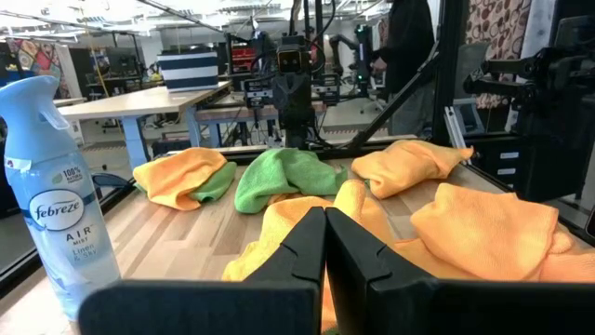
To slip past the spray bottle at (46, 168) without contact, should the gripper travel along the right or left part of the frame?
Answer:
Right
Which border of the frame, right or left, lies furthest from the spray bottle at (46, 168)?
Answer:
Right
